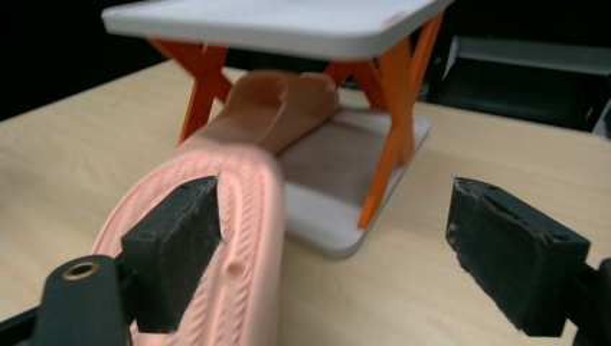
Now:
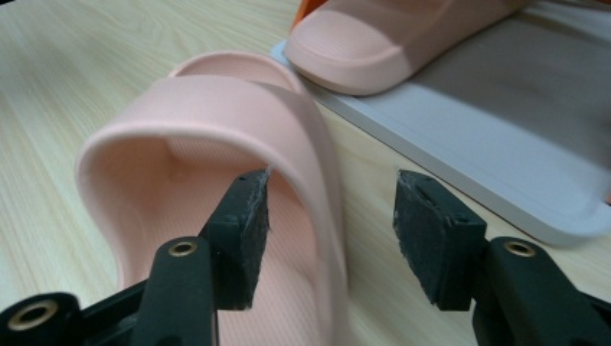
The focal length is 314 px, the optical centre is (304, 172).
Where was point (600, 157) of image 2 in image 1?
[360, 203]
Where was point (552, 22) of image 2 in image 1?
[349, 124]
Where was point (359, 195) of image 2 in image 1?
hidden
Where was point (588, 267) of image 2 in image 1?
[354, 266]
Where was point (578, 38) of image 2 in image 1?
[361, 132]
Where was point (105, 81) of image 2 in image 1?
[23, 206]
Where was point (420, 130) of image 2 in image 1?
hidden
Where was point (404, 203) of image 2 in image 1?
on the gripper
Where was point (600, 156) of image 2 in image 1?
[360, 202]
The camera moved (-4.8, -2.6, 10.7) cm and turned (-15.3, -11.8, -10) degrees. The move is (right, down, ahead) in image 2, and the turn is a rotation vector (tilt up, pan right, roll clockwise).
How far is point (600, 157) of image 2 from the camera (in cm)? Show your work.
Same point in image 1: (360, 203)
Lens distortion: small
Without the rotation = (360, 203) rotated by (15.3, 11.8, 10) degrees = (432, 134)
Disparity in x = 432 - 600 = -168 px
Pixels from centre = 432 - 304 = 128 px
Depth = (focal length * move right - pixels from centre * move ahead) / disparity = (314 * (-4.8) - 128 * 10.7) / (-168) = (-1507.2 - 1369.6) / (-168) = -2876.8 / (-168) = 17.1 cm
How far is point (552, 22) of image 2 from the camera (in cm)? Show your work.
Same point in image 1: (349, 124)
Lens distortion: small
Without the rotation = (349, 124) rotated by (15.3, 11.8, 10) degrees = (442, 43)
Disparity in x = 442 - 552 = -110 px
Pixels from centre = 442 - 304 = 138 px
Depth = (focal length * move right - pixels from centre * move ahead) / disparity = (314 * (-4.8) - 138 * 10.7) / (-110) = (-1507.2 - 1476.6) / (-110) = -2983.8 / (-110) = 27.1 cm
